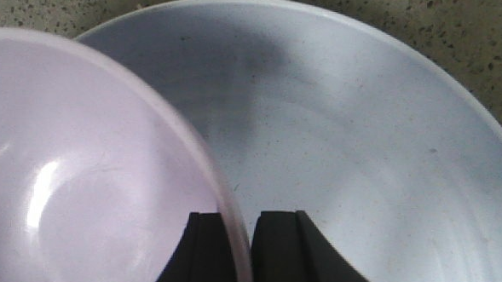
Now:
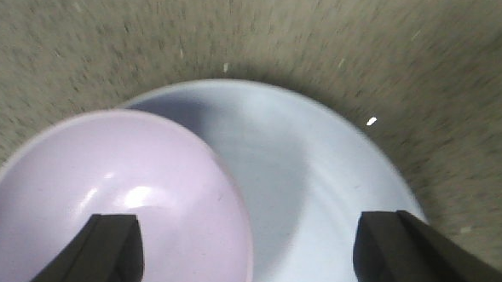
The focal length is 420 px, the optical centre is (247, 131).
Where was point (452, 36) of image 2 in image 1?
out of view
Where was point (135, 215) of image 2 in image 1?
on the gripper
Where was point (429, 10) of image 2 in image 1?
out of view
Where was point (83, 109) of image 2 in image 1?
hidden
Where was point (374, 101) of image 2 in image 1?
[453, 18]
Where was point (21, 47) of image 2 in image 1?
out of view
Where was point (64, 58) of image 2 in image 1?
out of view
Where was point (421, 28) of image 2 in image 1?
out of view
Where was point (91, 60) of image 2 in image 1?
out of view
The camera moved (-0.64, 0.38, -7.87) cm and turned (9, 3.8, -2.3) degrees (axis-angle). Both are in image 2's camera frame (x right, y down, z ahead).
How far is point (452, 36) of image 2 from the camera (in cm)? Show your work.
Same point in image 1: out of view, so can't triangulate
Depth: about 26.0 cm
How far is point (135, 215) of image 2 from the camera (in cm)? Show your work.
Same point in image 1: it moves with the camera, so can't triangulate
Depth: about 10.7 cm
